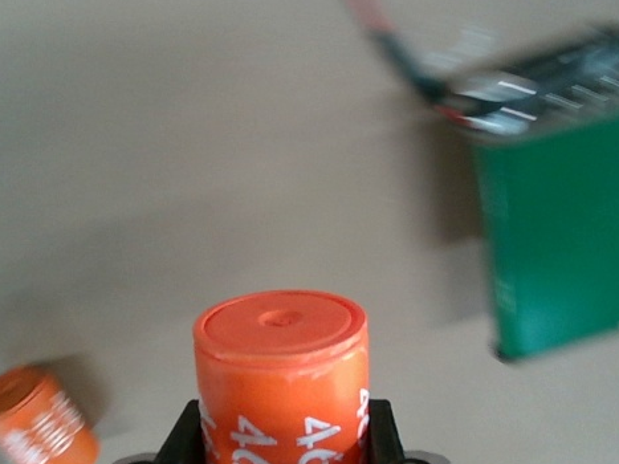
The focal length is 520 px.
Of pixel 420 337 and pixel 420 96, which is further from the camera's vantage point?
pixel 420 337

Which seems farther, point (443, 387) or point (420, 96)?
point (443, 387)

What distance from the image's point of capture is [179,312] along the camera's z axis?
0.350 m

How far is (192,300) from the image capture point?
13.69 inches

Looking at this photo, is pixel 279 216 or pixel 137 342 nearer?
pixel 279 216

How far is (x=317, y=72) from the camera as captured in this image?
0.285 m

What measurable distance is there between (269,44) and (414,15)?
8.0cm

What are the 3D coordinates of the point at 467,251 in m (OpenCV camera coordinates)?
(0.111, 0.014, 0.360)

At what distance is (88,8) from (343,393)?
23.1cm

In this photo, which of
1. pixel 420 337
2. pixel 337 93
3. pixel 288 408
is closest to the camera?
pixel 288 408

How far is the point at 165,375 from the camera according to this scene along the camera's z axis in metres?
0.376

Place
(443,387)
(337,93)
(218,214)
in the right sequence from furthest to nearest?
(443,387) > (218,214) > (337,93)

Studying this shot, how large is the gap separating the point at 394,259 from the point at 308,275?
2.38 inches

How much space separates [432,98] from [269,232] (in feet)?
0.425

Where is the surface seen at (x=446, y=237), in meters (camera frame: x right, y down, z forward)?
(0.094, 0.004, 0.351)

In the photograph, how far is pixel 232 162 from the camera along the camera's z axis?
304mm

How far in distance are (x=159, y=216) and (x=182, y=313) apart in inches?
2.94

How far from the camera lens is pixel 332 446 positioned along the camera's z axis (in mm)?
126

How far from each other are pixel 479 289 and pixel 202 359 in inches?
11.59

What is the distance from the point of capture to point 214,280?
0.342m

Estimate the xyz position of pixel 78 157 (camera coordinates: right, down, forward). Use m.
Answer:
(-0.129, -0.042, 0.290)

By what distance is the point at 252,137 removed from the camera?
0.980ft

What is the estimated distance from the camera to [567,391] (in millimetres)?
451
